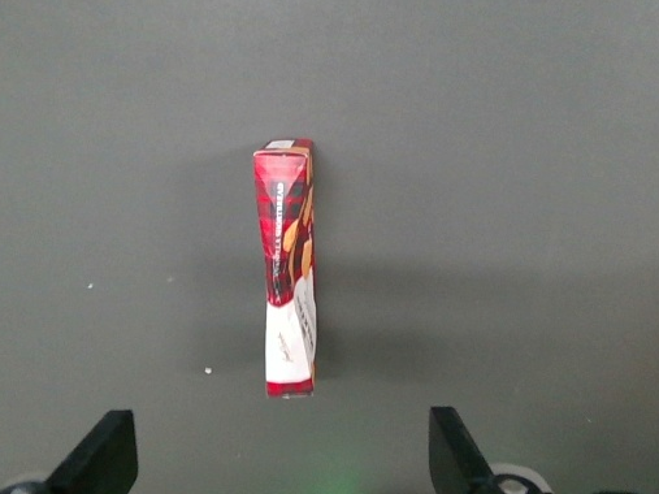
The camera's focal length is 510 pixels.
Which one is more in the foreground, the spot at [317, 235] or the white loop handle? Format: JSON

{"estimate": null}

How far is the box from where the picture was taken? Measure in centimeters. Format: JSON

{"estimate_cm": 41.7}

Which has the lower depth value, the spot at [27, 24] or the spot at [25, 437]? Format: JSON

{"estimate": "spot at [27, 24]"}

